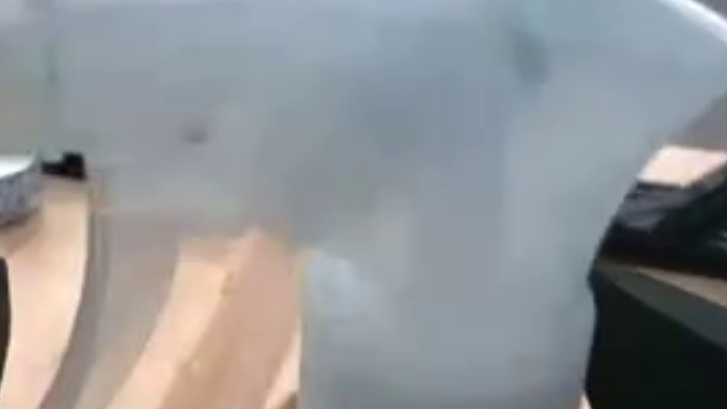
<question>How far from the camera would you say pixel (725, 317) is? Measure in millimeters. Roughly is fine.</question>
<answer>~96 mm</answer>
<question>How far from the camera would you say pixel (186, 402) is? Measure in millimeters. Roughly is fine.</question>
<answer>~405 mm</answer>
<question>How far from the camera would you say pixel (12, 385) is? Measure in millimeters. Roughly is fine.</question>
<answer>~402 mm</answer>
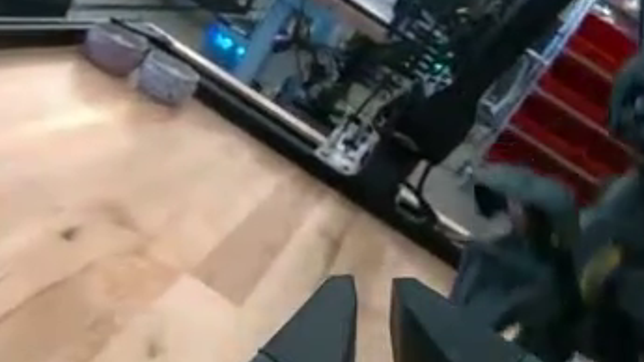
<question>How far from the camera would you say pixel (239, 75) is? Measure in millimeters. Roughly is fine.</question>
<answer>~2461 mm</answer>
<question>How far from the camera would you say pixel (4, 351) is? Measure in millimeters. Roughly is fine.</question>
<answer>~284 mm</answer>
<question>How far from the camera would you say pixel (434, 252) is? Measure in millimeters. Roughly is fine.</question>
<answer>~733 mm</answer>
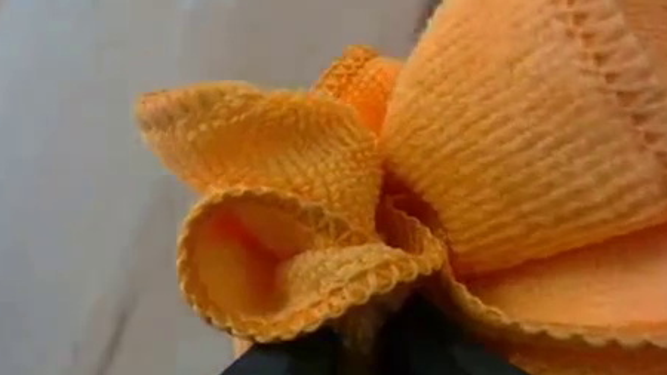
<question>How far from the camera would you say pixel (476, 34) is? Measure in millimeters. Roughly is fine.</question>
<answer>~86 mm</answer>
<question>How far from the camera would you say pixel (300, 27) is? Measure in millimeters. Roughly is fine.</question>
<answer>~127 mm</answer>
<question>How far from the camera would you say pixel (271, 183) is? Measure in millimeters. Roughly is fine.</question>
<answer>~83 mm</answer>
